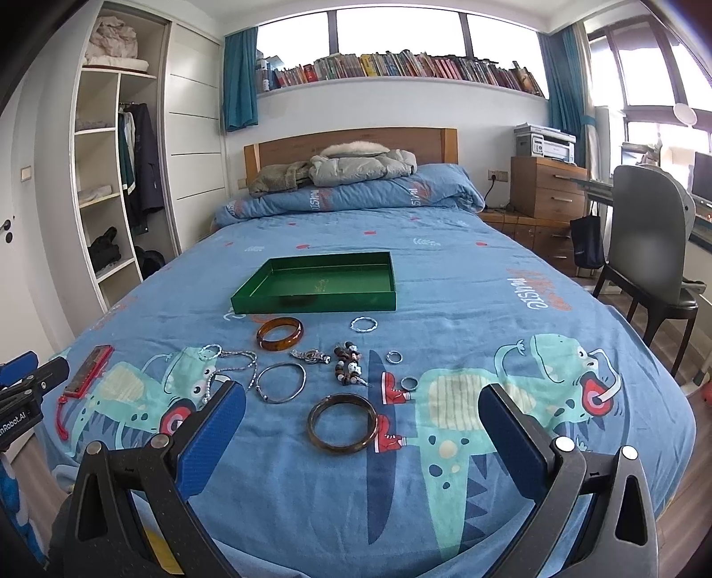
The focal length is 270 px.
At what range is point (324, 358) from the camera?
0.356 metres

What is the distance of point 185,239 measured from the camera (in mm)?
1449

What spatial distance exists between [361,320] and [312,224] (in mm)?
842

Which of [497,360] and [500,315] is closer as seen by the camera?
[497,360]

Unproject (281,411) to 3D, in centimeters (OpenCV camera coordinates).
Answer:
(-9.3, 12.4, 28.9)

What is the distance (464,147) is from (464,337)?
1.858 meters

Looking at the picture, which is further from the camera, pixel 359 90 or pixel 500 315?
pixel 359 90

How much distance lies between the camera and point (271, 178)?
4.555ft

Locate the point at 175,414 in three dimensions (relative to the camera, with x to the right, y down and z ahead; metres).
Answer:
(-0.249, 0.147, 0.280)

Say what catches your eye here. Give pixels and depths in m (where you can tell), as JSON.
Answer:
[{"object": "chair", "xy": [645, 249]}, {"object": "empty green tray", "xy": [311, 305], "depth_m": 0.459}, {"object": "silver bangle", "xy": [280, 383]}, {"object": "dark brown bangle", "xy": [342, 422]}, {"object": "amber bangle", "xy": [280, 333]}, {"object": "red phone", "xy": [88, 371]}]

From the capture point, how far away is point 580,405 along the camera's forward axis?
227mm

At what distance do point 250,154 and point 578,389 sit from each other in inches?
87.27

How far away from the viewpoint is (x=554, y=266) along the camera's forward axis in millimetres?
1628

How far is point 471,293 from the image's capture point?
0.497m

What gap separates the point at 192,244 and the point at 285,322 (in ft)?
5.031

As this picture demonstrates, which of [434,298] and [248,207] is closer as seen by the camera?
[434,298]

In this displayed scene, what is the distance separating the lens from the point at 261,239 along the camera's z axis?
3.227ft

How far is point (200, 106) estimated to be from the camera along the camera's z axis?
1.333 metres
